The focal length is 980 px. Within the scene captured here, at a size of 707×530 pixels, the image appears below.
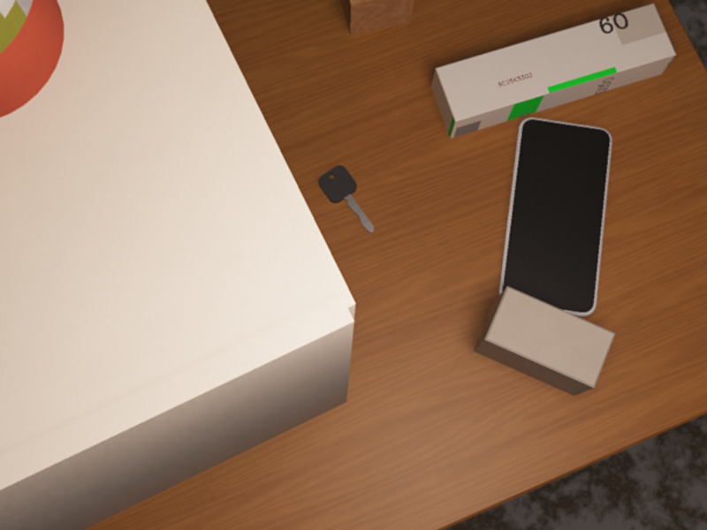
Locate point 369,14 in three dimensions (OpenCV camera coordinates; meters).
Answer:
(0.012, -0.191, 0.745)

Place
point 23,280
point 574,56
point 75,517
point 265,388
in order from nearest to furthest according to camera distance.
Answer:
1. point 23,280
2. point 265,388
3. point 75,517
4. point 574,56

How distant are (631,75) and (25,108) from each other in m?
0.502

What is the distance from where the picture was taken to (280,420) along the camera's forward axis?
60.7 cm

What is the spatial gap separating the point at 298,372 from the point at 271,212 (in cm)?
8.6

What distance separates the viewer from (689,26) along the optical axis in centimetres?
179.2

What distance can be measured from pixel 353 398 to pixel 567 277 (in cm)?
18.1

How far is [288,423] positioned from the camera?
2.132 feet

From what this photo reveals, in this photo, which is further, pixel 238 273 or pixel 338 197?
pixel 338 197

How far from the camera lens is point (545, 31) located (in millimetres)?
775

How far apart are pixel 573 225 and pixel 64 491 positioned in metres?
0.432

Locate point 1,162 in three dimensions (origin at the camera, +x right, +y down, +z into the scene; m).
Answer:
(-0.139, -0.040, 0.384)

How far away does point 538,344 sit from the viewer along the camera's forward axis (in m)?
0.658

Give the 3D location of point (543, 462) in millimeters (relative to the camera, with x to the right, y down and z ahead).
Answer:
(136, 141, 698)

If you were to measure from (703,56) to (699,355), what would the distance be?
47.72 inches

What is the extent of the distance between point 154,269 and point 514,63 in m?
0.432

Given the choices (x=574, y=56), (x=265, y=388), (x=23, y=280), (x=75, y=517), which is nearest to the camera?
(x=23, y=280)

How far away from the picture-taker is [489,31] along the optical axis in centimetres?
77.4

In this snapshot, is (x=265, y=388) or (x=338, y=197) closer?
(x=265, y=388)

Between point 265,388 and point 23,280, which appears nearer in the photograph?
point 23,280

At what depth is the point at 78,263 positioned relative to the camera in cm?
37.5

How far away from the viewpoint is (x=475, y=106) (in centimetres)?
72.0

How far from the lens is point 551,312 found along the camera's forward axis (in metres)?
0.663
